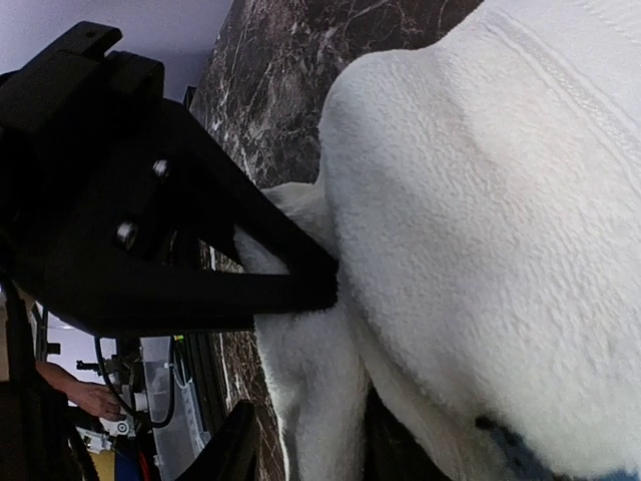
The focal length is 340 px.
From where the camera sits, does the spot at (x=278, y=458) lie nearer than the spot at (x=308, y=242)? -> no
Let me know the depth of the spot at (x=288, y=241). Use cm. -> approximately 9.7 cm
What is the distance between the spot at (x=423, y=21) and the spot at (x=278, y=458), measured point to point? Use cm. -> approximately 20.5 cm
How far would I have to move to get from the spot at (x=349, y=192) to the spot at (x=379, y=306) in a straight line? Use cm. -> approximately 3.1 cm
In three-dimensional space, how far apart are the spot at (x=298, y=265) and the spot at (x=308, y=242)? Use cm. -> approximately 0.8 cm
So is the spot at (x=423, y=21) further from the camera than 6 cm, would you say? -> yes
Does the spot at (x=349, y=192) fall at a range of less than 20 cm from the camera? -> yes
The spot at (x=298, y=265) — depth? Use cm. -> approximately 9.7 cm
